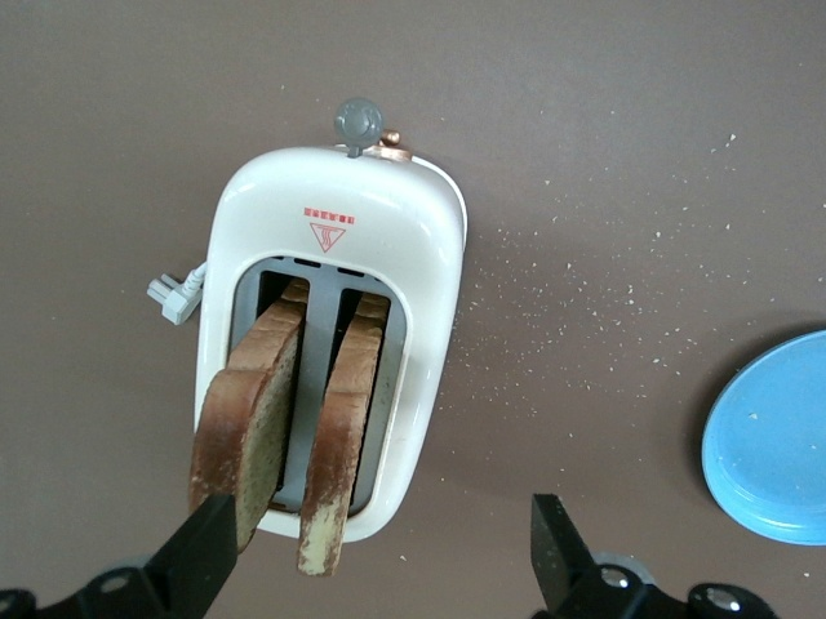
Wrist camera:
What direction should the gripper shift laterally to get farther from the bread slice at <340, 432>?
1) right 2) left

1

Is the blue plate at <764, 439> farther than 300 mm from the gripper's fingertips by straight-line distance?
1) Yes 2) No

1

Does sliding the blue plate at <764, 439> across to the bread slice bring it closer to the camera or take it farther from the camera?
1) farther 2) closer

2

